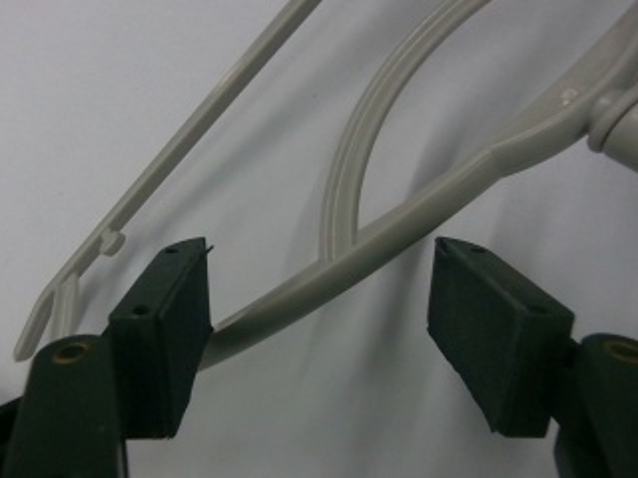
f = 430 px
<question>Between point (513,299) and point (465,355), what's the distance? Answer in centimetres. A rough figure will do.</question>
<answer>approximately 2 centimeters</answer>
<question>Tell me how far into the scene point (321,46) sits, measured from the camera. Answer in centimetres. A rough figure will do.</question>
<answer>approximately 18 centimeters</answer>
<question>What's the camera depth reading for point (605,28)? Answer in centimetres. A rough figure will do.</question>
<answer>approximately 14 centimeters</answer>
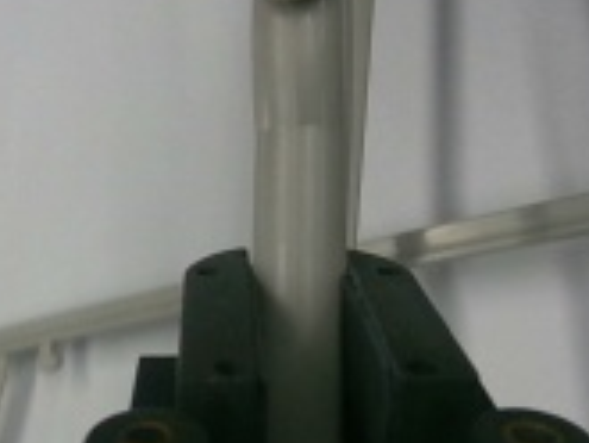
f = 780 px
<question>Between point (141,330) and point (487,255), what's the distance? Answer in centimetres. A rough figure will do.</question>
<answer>approximately 12 centimeters</answer>
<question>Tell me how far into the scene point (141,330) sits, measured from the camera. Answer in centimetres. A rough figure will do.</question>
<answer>approximately 27 centimeters</answer>
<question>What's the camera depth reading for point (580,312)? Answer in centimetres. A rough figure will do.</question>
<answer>approximately 21 centimeters</answer>
